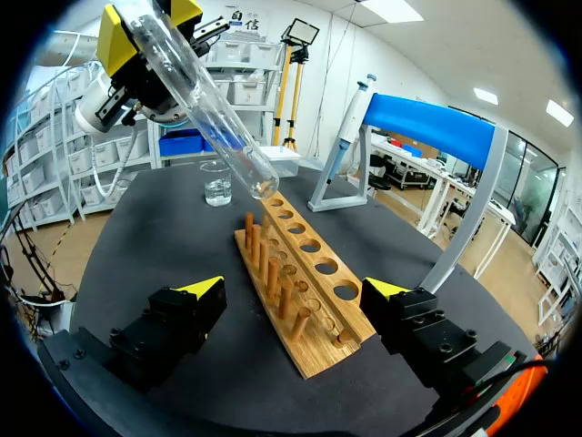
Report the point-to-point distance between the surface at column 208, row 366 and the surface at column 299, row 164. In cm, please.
approx. 55.9 cm
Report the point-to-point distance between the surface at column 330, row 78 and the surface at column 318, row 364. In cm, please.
approx. 291.2 cm
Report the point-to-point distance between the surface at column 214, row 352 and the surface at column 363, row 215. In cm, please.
approx. 39.6 cm
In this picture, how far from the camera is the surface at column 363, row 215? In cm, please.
approx. 42.8 cm
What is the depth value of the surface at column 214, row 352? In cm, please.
approx. 14.8 cm
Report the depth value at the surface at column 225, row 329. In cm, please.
approx. 17.6 cm
